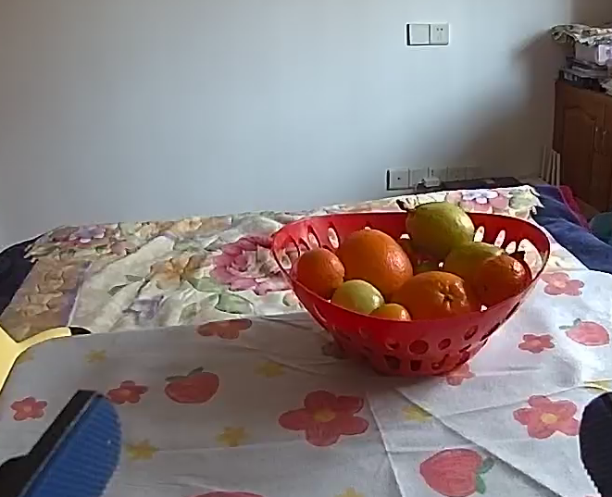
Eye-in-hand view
The depth of the fruits seen at [401, 269] is 0.5 metres.
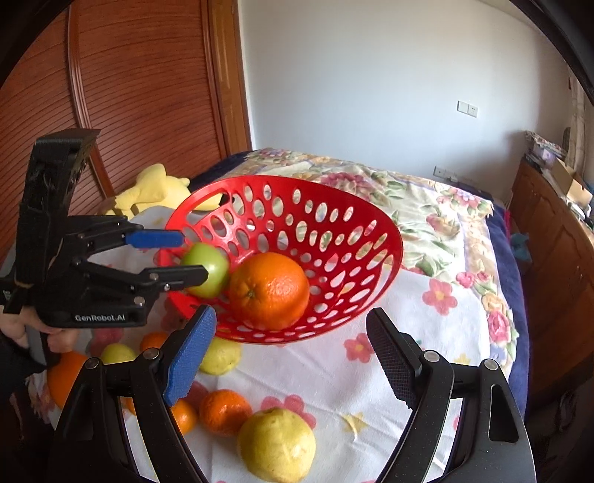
The depth of the red perforated basket seen at [386, 238] is 0.2 metres.
